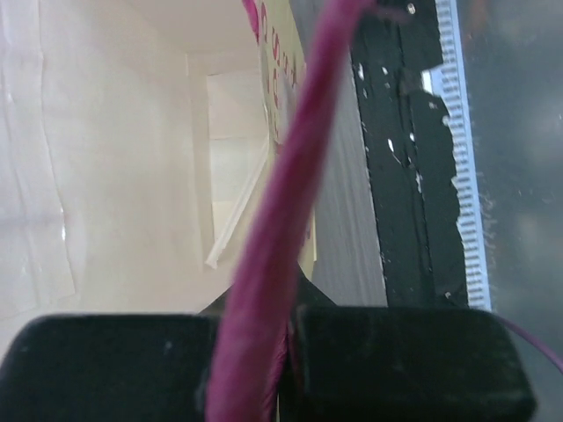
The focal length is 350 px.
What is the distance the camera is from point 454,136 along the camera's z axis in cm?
41.5

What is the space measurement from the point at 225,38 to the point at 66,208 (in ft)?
0.810

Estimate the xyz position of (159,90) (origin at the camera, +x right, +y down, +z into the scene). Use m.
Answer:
(-0.137, -0.136, 0.383)

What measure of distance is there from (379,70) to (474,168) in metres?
0.166

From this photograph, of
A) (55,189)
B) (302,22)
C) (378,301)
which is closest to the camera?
(55,189)

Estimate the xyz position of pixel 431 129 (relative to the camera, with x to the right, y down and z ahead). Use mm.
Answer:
(180, -101, 415)

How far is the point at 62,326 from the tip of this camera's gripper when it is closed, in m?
0.118

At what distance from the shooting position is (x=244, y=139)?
41.2cm

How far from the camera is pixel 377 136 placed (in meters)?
0.423

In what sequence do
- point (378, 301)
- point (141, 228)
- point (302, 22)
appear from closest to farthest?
point (141, 228)
point (302, 22)
point (378, 301)

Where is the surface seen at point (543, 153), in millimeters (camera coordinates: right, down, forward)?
(314, -72, 411)

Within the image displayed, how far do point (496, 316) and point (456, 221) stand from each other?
13.6 cm

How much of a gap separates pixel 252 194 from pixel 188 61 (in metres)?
0.171

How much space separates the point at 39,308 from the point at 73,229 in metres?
0.083

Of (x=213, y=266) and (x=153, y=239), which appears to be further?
(x=213, y=266)

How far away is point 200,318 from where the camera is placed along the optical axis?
0.036m

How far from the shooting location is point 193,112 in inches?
15.95

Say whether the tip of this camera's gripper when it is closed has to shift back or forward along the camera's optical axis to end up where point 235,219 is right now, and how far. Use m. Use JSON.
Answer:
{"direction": "forward", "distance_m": 0.272}

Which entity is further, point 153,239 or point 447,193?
point 447,193

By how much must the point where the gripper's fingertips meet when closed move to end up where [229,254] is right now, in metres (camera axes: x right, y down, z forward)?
(-0.062, 0.033, 0.279)

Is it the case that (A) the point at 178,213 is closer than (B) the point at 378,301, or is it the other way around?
(A) the point at 178,213

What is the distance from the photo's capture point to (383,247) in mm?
439

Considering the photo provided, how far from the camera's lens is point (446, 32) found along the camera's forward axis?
400 millimetres

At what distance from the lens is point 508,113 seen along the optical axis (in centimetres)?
40.7

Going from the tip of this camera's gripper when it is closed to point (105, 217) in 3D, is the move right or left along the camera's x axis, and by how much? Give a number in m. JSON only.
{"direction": "left", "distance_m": 0.183}

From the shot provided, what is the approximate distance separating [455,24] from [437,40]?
0.088 feet

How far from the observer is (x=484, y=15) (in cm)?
39.5
